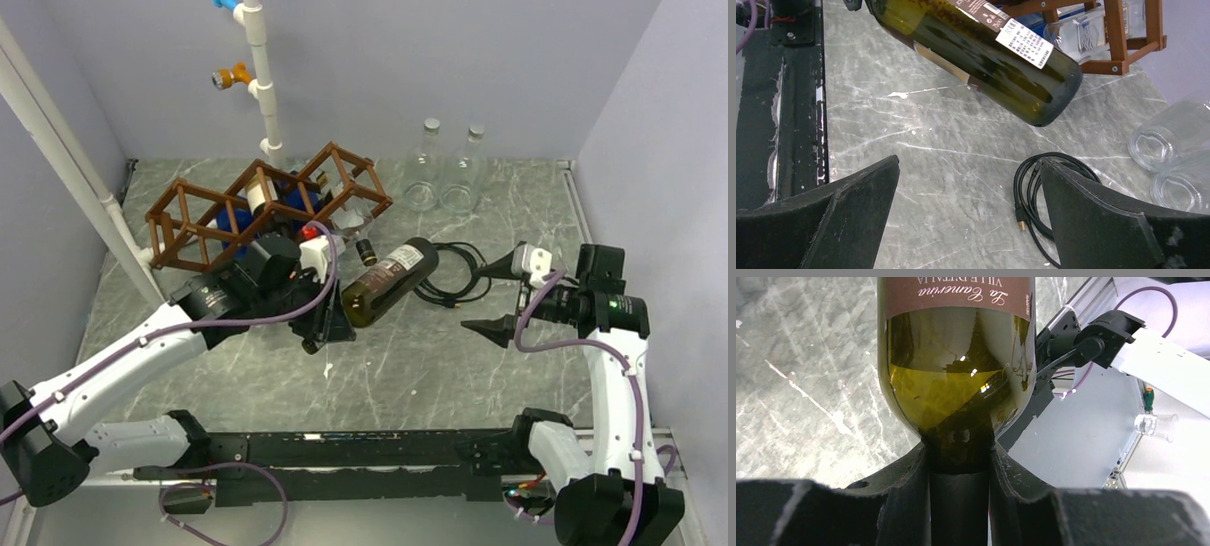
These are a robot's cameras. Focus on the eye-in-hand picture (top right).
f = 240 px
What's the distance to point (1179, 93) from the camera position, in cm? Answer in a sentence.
Point (1179, 93) appears at a camera distance of 53.4 cm.
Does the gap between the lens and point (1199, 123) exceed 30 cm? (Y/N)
Y
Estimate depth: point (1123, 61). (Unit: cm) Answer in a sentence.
The camera is separated from point (1123, 61) by 33.4 cm.
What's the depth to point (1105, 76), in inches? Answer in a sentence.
In camera coordinates, point (1105, 76) has a depth of 22.2 in.
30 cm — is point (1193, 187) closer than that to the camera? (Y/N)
N
